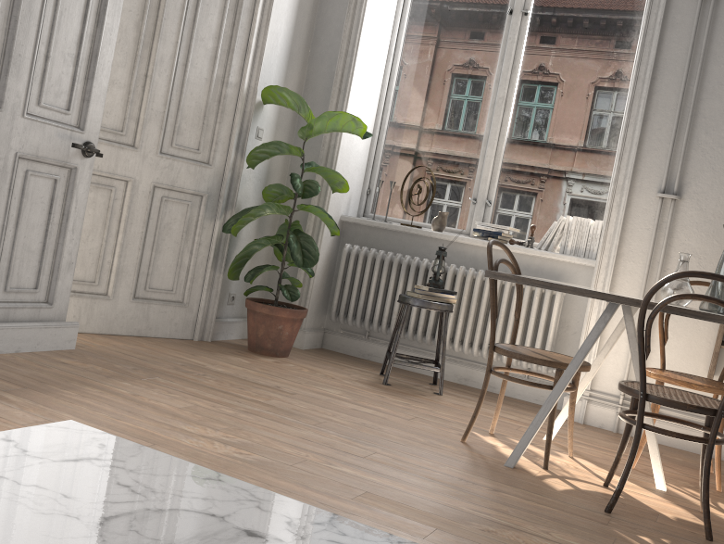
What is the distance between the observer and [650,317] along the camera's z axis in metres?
2.96

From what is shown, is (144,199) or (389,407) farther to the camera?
(144,199)

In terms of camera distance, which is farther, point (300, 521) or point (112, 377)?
point (112, 377)

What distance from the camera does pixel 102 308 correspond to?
462 cm

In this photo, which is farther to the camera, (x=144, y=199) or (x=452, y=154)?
(x=452, y=154)

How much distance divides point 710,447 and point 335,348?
123 inches

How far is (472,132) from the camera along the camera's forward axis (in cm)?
564

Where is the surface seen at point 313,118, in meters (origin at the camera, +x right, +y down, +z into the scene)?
(-0.30, -0.95, 5.05)

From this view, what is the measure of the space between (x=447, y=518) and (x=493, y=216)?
3237 mm

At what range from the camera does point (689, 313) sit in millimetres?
2983

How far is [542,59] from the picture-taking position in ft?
17.9

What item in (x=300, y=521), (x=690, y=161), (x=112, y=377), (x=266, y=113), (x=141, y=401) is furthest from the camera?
(x=266, y=113)

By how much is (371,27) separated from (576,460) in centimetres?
323

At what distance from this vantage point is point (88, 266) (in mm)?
4550

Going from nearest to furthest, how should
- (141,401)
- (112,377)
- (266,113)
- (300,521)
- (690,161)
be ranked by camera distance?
(300,521)
(141,401)
(112,377)
(690,161)
(266,113)

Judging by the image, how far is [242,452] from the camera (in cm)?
287

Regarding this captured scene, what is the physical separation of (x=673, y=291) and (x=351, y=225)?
2736 mm

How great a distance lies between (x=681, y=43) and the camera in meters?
4.62

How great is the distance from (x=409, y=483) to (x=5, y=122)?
2282 millimetres

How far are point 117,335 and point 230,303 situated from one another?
839 mm

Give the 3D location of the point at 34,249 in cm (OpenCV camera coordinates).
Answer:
(-153, -10, 383)

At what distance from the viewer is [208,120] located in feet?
16.1

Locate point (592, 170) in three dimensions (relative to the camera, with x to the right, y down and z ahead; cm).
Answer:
(148, -65, 529)
